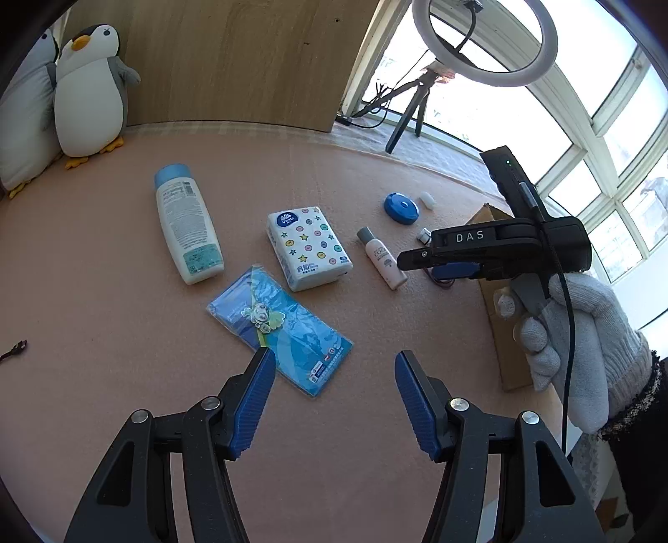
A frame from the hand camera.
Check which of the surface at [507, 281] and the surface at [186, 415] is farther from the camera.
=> The surface at [507, 281]
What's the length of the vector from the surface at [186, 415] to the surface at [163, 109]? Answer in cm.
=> About 45.3 centimeters
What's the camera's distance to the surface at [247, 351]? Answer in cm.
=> About 18.6 centimeters
